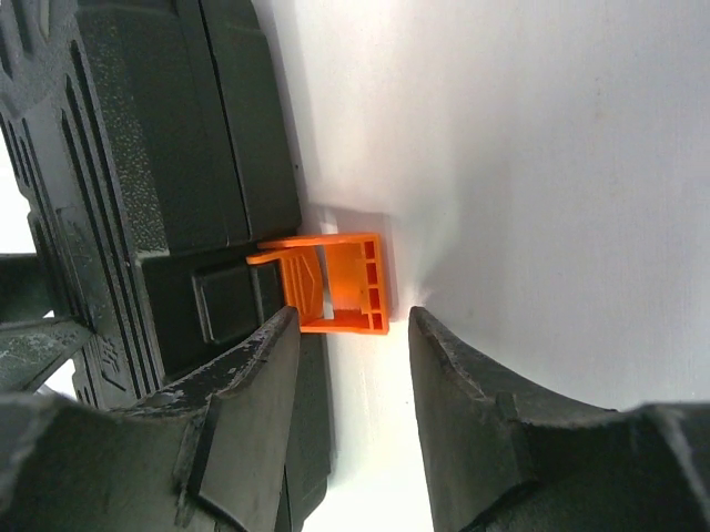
Operator: From the wrist camera view, how far is the orange latch seen at (x=353, y=255) from the fingertips? In centimetres, please.
Robot: 2.3 cm.
